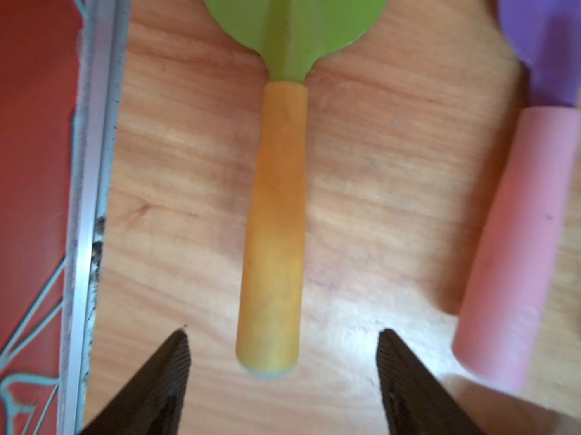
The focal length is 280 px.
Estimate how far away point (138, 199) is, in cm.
13.4
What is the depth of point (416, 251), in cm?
13.1
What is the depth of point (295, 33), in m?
0.10
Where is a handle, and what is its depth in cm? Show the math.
Pixel: (516, 252)
Edge pixels: (483, 382), (555, 106)
Span in the image = sqrt((555 - 483)^2 + (382 - 106)^2) = 285 px
Physical span ≈ 10.2 cm
Depth = focal length * physical span / span in the image = 280 * 10.2 / 285 = 10.0 cm
